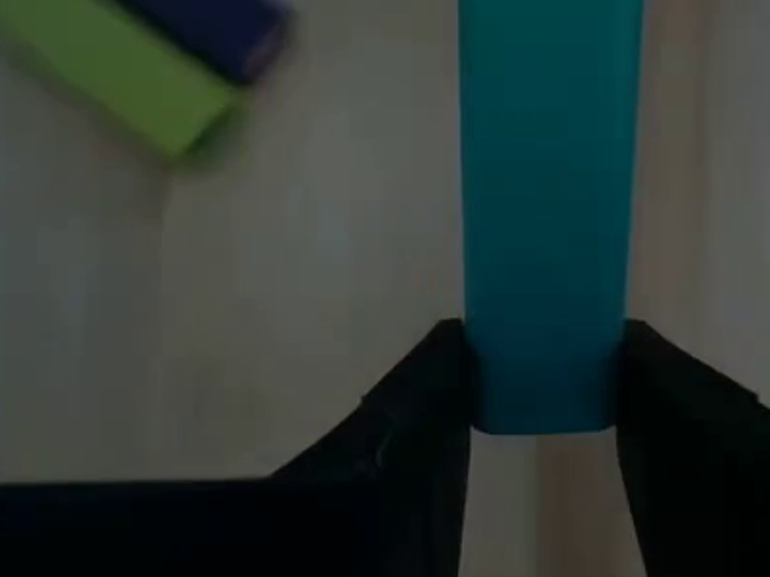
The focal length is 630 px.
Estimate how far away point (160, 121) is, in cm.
16.6
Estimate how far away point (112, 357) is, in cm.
17.0
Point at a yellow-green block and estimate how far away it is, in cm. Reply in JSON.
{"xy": [77, 32], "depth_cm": 16.5}
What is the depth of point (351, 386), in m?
0.179
